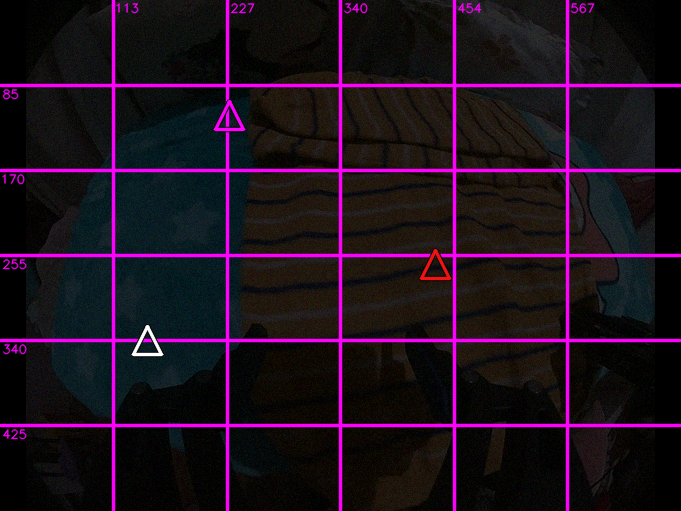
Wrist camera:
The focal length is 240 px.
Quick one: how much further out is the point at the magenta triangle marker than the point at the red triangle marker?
9.6 centimeters.
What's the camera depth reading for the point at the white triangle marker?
16.2 centimeters.
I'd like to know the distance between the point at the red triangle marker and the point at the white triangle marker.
26.2 centimeters.
